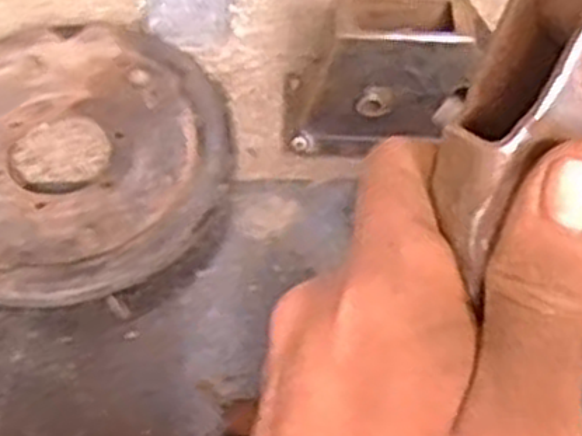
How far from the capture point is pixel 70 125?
91.6 centimetres

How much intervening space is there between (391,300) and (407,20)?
2.161 feet

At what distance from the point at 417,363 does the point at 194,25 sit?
2.482 feet

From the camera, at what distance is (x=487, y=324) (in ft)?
0.70

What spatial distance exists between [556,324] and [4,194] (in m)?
0.69

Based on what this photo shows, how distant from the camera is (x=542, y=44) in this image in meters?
0.24

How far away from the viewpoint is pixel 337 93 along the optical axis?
885 mm

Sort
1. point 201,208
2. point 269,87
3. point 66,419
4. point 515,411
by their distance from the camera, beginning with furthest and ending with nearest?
point 269,87
point 201,208
point 66,419
point 515,411

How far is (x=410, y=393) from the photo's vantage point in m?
0.20

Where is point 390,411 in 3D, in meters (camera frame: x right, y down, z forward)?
(0.020, 0.039, 0.203)

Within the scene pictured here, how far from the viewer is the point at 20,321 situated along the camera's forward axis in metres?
0.80

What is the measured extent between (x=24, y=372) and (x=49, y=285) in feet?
0.23

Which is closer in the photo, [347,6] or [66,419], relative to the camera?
[66,419]

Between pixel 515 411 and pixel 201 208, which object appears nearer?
pixel 515 411

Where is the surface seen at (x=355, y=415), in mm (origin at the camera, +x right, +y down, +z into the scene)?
(13, 40, 207)

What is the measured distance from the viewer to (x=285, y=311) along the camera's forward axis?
9.31 inches

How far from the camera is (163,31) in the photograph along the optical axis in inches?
36.97

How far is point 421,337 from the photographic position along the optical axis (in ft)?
0.69

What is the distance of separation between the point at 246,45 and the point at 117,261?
0.29m

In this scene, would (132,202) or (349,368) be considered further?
(132,202)

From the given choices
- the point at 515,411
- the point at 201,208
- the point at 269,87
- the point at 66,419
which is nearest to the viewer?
the point at 515,411

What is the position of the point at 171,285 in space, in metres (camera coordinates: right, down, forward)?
(-0.098, 0.055, 0.835)
